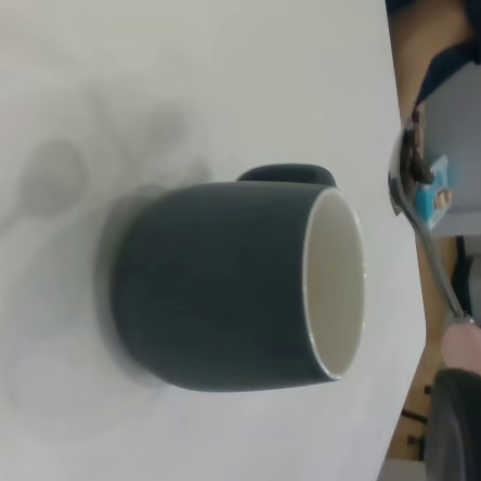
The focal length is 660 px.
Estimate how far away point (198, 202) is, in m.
0.270
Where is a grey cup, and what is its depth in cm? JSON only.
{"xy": [220, 281], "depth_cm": 24.9}
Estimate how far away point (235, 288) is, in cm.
24.7
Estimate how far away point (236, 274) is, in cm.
24.7
